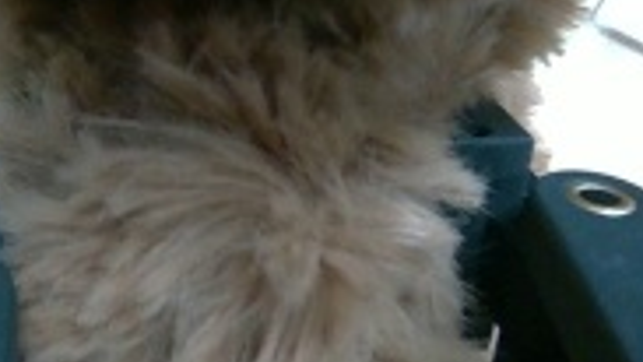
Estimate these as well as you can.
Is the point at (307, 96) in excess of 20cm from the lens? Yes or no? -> No.
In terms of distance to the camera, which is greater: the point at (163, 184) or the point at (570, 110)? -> The point at (570, 110), by depth.
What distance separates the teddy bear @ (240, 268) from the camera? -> The depth is 6.7cm.
